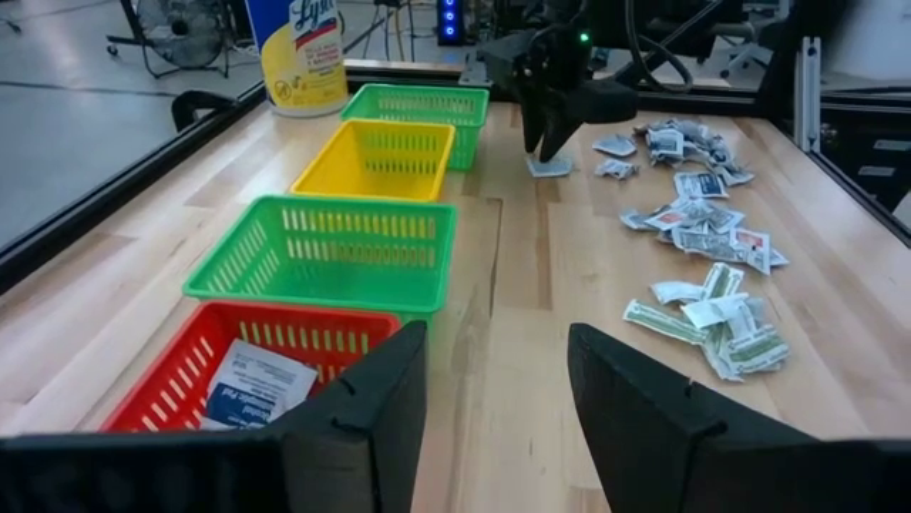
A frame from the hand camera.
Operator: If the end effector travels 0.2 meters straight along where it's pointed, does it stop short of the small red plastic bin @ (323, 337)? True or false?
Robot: False
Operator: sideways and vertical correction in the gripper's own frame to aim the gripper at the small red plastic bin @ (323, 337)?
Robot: Move the gripper 87 millimeters to the left and 73 millimeters down.
